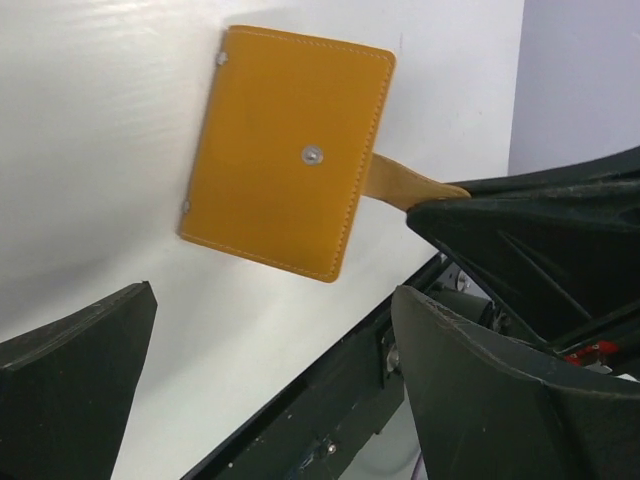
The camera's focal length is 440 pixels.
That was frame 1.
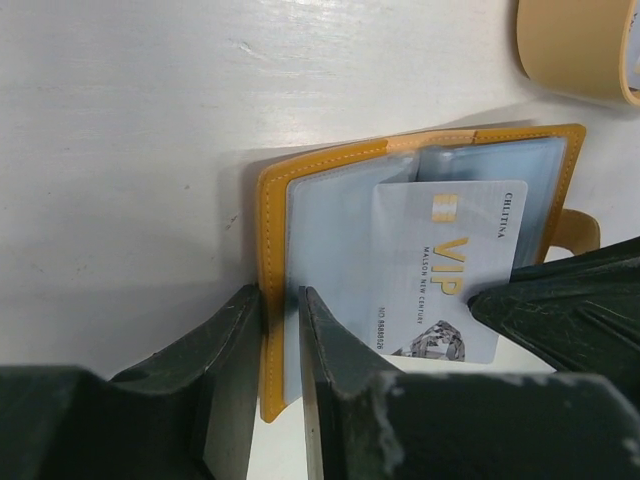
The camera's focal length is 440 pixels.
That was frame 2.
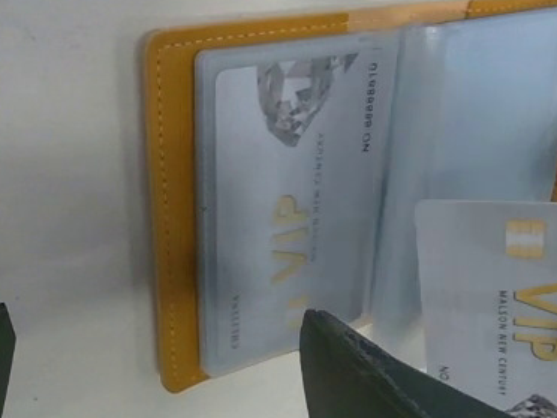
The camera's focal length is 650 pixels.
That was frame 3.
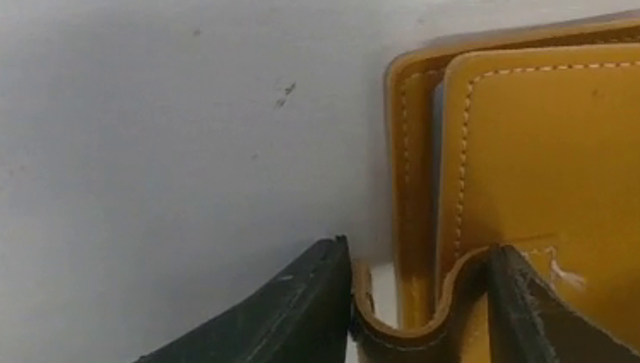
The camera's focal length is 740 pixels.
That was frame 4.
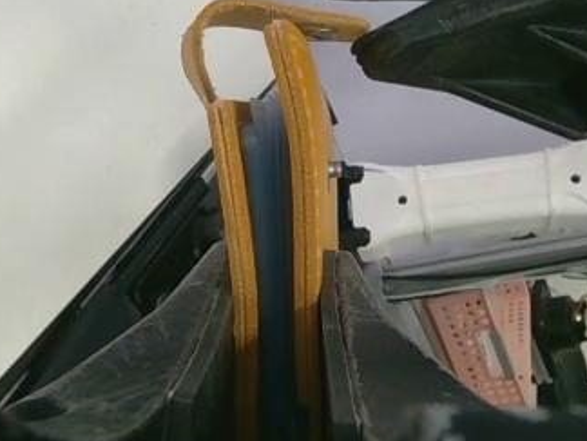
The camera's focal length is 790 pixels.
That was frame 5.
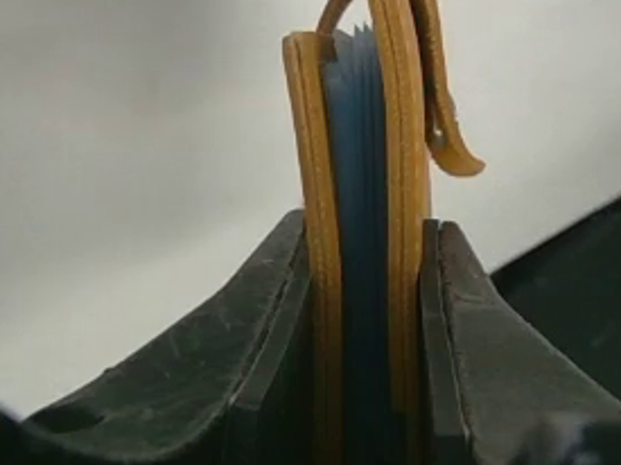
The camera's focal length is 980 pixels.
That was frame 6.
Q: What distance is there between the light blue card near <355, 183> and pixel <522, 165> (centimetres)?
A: 29.1
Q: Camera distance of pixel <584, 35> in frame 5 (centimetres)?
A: 18.3
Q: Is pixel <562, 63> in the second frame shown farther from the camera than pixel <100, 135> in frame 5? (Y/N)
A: N
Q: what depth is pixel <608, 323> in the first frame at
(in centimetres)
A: 17.1
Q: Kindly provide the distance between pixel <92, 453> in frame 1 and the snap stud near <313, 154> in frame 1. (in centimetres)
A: 13.8
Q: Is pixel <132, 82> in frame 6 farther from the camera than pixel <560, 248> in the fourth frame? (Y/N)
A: Y
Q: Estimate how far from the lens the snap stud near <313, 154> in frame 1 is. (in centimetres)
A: 19.1
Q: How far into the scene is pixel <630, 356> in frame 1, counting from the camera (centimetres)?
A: 17.0
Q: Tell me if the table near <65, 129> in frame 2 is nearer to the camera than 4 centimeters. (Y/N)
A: N
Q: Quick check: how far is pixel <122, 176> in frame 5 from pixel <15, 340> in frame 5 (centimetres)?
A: 15.6
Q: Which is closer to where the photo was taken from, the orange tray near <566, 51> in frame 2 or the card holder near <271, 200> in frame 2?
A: card holder
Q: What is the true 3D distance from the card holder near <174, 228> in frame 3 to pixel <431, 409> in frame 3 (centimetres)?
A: 9.8
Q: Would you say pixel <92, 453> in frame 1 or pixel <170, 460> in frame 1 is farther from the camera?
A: pixel <170, 460> in frame 1
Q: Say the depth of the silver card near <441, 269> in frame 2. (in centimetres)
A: 17.6
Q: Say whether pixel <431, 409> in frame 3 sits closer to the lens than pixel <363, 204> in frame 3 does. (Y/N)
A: Y
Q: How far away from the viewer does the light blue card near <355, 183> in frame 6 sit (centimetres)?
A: 11.9
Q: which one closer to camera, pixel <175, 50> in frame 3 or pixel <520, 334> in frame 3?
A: pixel <175, 50> in frame 3
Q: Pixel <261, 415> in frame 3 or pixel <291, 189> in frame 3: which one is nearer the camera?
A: pixel <291, 189> in frame 3
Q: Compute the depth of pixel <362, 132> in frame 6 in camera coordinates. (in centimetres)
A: 11.9
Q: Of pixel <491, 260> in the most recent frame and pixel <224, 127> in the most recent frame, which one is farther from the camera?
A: pixel <491, 260> in the most recent frame
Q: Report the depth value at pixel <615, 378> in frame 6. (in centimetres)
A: 52.7
